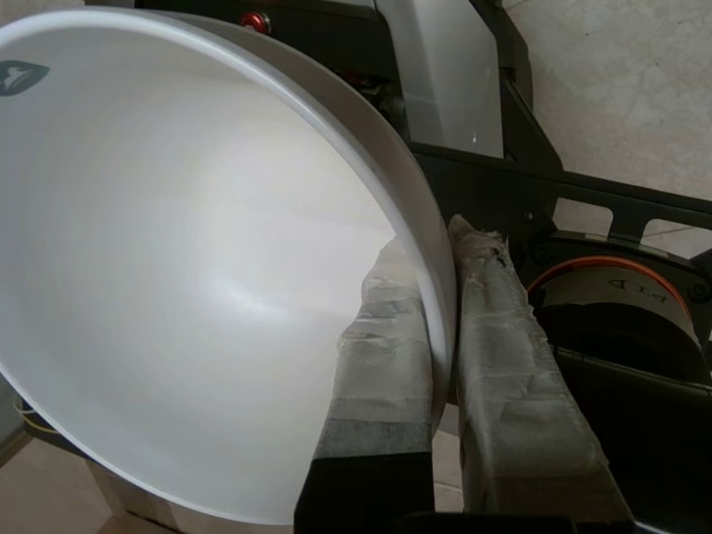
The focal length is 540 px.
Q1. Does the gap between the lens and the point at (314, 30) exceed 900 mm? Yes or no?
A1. No.

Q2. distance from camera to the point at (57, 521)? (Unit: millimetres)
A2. Around 2376 mm.

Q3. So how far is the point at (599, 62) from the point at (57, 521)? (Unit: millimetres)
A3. Around 2717 mm.

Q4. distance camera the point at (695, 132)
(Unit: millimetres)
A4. Around 598 mm.

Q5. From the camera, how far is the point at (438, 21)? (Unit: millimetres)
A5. Around 435 mm.

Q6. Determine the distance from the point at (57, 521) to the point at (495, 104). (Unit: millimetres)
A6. Around 2691 mm.

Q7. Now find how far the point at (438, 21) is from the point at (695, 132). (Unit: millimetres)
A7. Around 371 mm.

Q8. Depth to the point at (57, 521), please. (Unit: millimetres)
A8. Around 2385 mm.

